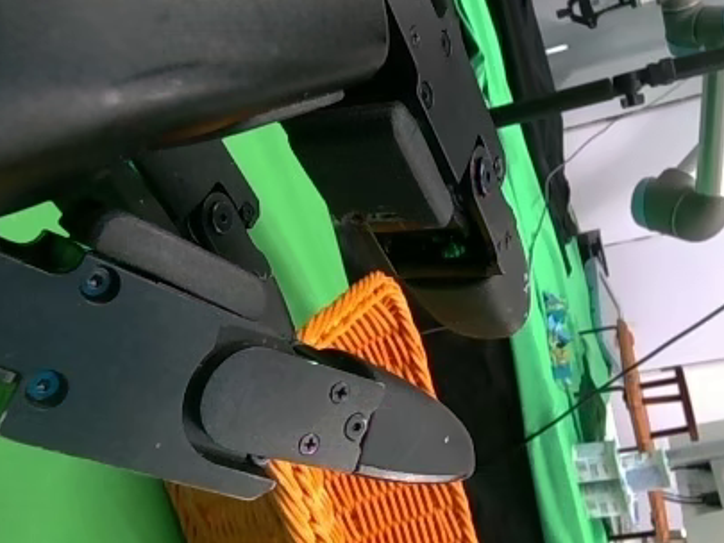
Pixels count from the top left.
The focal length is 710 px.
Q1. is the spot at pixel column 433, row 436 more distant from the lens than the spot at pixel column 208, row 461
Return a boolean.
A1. true

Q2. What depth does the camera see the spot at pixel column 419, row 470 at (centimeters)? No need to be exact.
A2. Looks like 12 cm.

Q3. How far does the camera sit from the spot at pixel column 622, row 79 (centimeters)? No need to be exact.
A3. Roughly 71 cm.

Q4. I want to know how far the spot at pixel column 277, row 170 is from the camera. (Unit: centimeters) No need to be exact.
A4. It's roughly 51 cm from the lens.

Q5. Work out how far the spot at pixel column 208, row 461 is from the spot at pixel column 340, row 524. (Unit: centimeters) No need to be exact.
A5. About 38 cm apart.

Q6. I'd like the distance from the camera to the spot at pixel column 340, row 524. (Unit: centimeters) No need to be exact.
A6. The spot at pixel column 340, row 524 sits about 45 cm away.

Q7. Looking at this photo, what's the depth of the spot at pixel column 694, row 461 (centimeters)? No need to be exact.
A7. Somewhere near 143 cm.

